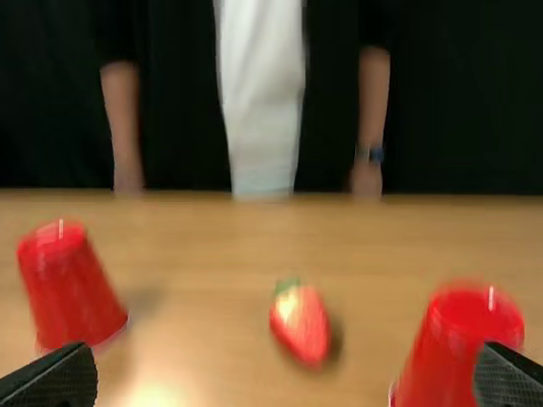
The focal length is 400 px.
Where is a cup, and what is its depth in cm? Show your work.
Location: (76, 307)
Opposite edges: (33, 232), (91, 346)
Size in pixels = √((91 − 33)² + (346 − 232)²) = 128 px
Physical size ≈ 12.8 cm
Distance from the camera = focal length × physical size ÷ size in pixels = 400 × 12.8 ÷ 128 = 40.0 cm
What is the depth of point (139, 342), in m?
0.412
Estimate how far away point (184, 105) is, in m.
0.680
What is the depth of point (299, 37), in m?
0.615
